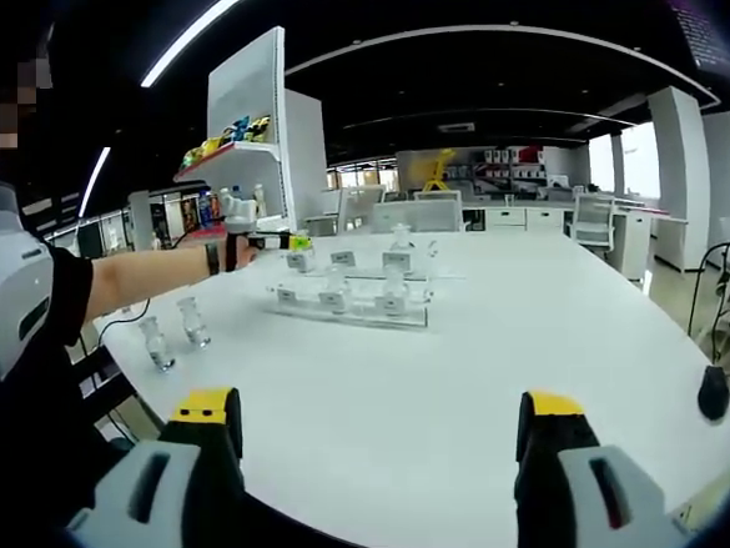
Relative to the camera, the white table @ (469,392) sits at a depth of 264 mm.
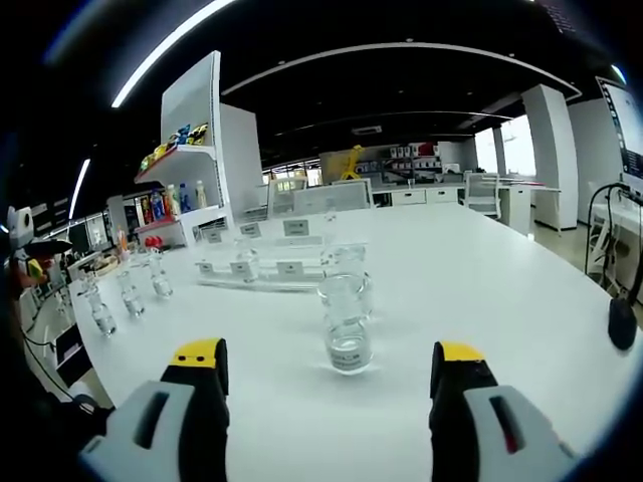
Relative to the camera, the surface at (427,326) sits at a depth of 216 mm.
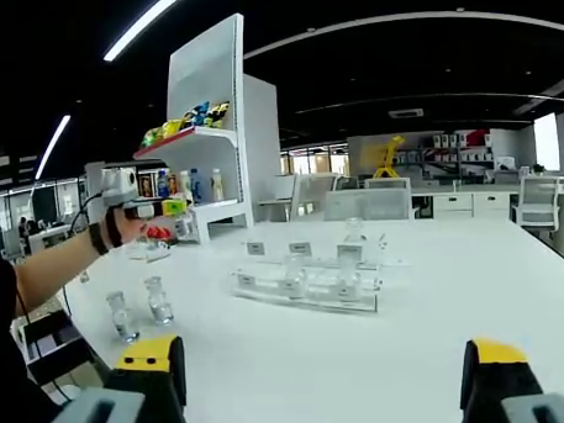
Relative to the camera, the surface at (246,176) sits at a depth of 1437 mm.
